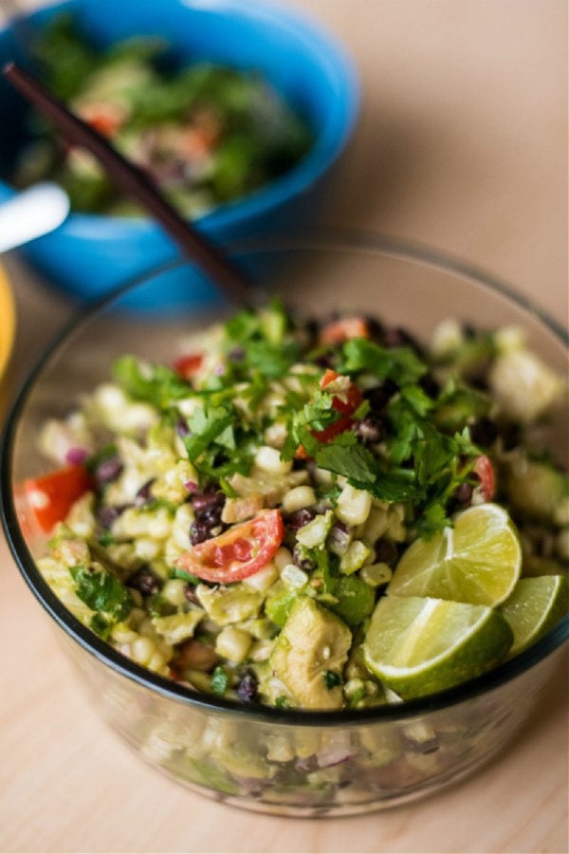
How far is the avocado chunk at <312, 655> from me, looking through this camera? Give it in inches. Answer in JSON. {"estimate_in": 16.2}
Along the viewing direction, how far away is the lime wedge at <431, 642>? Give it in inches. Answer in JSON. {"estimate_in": 16.0}
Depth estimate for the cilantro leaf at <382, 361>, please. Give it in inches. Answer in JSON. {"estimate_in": 18.5}
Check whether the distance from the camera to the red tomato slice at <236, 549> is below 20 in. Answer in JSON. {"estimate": true}
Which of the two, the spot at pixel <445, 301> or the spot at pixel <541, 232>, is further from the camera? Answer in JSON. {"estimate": "spot at pixel <541, 232>"}
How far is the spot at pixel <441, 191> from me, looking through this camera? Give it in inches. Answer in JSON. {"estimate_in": 26.3}
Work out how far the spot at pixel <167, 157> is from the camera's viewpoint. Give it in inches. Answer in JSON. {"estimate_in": 25.4}
